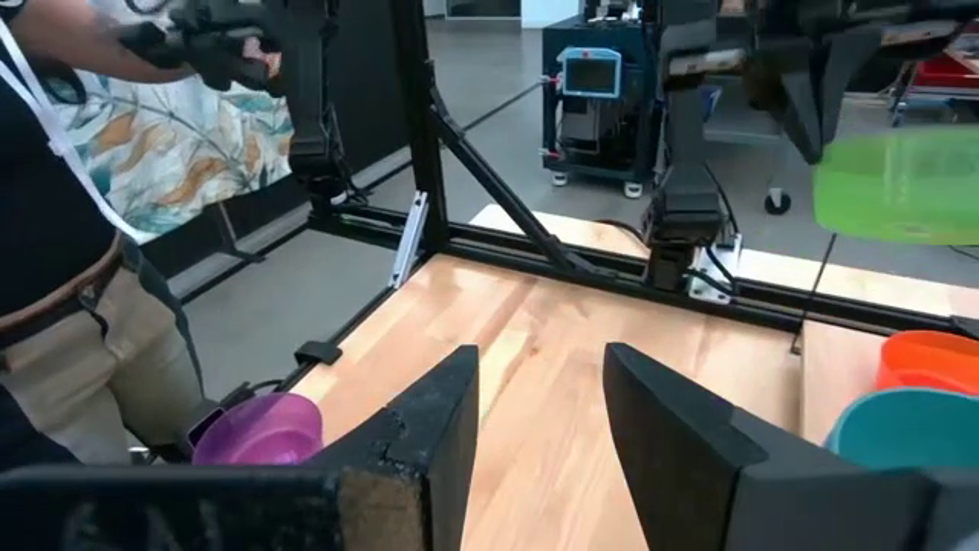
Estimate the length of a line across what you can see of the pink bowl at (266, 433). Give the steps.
Physical size ≈ 10.7 cm
Opposite edges: (208, 429), (321, 429)
Size in pixels = 321 − 208 = 113 px
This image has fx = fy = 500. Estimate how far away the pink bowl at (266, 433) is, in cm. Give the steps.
Distance = focal length × physical size / size in pixels = 500 × 10.7 / 113 = 47.3 cm
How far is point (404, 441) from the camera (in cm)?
6.3
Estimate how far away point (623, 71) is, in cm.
260.8
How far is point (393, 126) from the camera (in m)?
3.042
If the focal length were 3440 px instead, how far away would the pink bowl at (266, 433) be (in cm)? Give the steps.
Distance = focal length × physical size / size in pixels = 3440 × 10.7 / 113 = 325.7 cm
